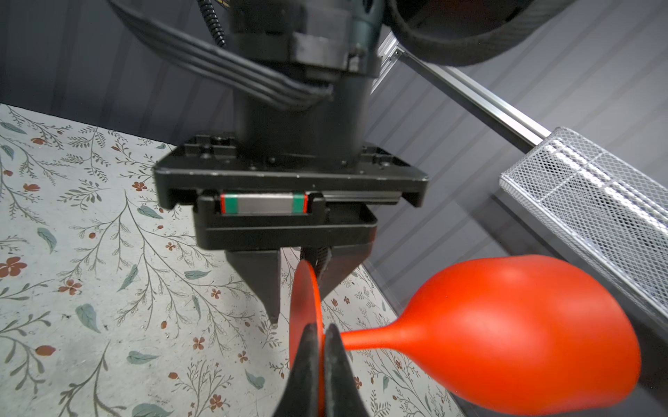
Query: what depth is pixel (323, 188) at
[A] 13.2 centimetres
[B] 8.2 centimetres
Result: [B] 8.2 centimetres
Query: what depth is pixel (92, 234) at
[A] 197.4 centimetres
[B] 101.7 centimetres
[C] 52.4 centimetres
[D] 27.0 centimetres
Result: [D] 27.0 centimetres
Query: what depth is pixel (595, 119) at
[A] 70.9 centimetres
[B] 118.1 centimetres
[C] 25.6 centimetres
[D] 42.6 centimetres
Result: [D] 42.6 centimetres
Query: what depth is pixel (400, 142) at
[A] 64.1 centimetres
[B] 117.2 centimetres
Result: [A] 64.1 centimetres
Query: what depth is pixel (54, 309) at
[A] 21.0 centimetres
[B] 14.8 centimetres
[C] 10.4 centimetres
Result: [A] 21.0 centimetres
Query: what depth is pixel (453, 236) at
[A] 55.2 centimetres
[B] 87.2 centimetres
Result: [A] 55.2 centimetres
